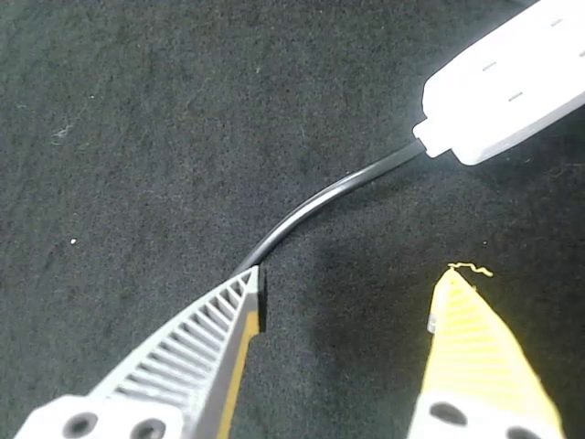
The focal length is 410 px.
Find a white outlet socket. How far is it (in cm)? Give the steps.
Location: (503, 91)
Edge pixels: (481, 38), (539, 131)
Size in the image = sqrt((539 - 481)**2 + (131 - 38)**2) = 110 px
Actual size ~ 3.2 cm
Depth = focal length * actual size / size in the image = 410 * 3.2 / 110 = 11.9 cm
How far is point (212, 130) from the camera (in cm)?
16.5
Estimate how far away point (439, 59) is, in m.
0.144
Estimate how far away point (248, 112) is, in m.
0.162
